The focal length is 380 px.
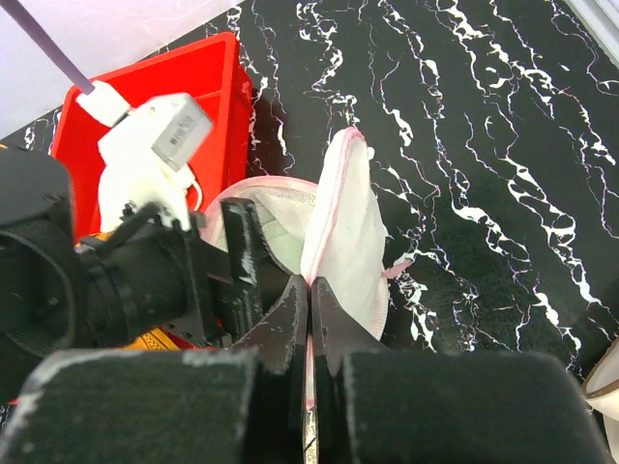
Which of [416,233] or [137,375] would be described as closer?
[137,375]

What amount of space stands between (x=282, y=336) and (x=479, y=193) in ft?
1.126

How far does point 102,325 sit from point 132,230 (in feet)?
0.183

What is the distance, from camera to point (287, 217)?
1.127 feet

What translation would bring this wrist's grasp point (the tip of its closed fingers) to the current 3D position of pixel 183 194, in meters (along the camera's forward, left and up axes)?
(0.061, 0.071, 0.042)

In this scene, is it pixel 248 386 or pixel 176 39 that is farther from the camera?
pixel 176 39

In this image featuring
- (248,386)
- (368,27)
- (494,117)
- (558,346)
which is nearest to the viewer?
(248,386)

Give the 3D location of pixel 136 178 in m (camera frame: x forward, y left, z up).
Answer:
(0.213, 0.100, 0.033)

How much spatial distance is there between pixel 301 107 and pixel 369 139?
0.364ft

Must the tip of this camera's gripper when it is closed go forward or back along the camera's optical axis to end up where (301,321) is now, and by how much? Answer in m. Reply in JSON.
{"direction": "back", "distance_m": 0.050}

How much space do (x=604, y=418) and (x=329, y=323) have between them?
25.4cm

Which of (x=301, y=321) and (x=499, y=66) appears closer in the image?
(x=301, y=321)

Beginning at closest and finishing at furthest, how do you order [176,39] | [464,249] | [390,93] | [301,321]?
[301,321]
[464,249]
[390,93]
[176,39]

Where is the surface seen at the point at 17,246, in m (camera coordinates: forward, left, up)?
(0.130, 0.103, -0.004)

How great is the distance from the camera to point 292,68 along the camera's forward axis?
520mm

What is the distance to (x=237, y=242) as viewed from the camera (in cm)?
22.4

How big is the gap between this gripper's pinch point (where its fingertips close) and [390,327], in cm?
24.1

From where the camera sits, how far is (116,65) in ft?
2.181

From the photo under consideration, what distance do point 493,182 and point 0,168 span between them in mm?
379

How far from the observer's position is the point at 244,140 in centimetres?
48.7

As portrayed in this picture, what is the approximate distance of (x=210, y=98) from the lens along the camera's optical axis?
1.811 ft

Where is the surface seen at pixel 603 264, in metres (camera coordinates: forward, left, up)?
(0.320, -0.248, -0.024)

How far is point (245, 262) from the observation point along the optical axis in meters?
0.226

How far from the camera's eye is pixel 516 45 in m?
0.411

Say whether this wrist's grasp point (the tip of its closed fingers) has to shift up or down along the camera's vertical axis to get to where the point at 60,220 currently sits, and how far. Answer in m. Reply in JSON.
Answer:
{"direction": "up", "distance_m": 0.025}

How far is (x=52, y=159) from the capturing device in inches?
6.01

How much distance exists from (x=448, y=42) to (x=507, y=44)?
0.213 feet
